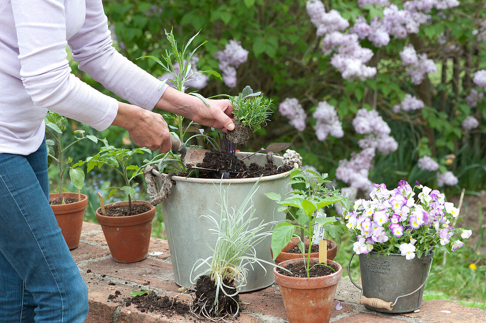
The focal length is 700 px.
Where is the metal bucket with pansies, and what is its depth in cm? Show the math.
Pixel: (392, 281)
Edge pixels: (351, 281), (426, 280)
Apparent size = sqrt((426 - 351)^2 + (281 - 280)^2) = 75 px
Actual size ≈ 15.0 cm
Distance from the camera = focal length * actual size / apparent size = 700 * 15.0 / 75 = 140.0 cm
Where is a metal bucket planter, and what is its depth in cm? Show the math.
Pixel: (199, 227)
Edge pixels: (170, 250), (287, 174)
Apparent size = sqrt((287 - 170)^2 + (250 - 174)^2) = 140 px
Actual size ≈ 29.6 cm
Distance from the camera = focal length * actual size / apparent size = 700 * 29.6 / 140 = 148.0 cm
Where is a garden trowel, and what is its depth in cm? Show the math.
Pixel: (193, 155)
Edge pixels: (170, 141), (227, 178)
Apparent size = sqrt((227 - 170)^2 + (178 - 141)^2) = 68 px
Actual size ≈ 14.5 cm
Distance from the camera = focal length * actual size / apparent size = 700 * 14.5 / 68 = 149.3 cm
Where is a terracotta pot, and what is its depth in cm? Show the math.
Pixel: (127, 232)
Edge pixels: (127, 202), (127, 263)
Apparent size = 263 - 202 = 61 px
Actual size ≈ 15.0 cm
Distance from the camera = focal length * actual size / apparent size = 700 * 15.0 / 61 = 172.1 cm
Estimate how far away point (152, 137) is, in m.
1.31
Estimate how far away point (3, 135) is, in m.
1.20
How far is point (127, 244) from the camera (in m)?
1.72
